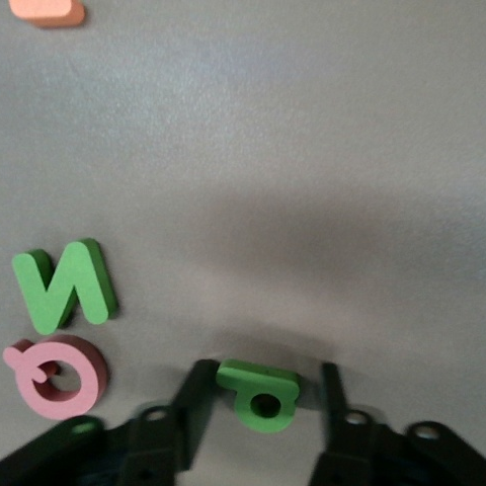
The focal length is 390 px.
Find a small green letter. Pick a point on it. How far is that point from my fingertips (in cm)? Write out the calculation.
Where the fingertips would meet: pixel (265, 395), depth ≈ 16.4 cm
Small green letter: pixel (80, 277), depth ≈ 14.1 cm
Ahead = object depth - fingertip depth = 14.1 - 16.4 = -2.3 cm
Right of the fingertips ≈ -6.5 cm
Down from the fingertips ≈ -5.1 cm
Total distance = √(ahead² + right² + down²) = √((-2.3)² + (-6.5)² + (-5.1)²) = 8.6 cm
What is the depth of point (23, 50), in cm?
13.4
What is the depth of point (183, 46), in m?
0.133
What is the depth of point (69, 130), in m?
0.139
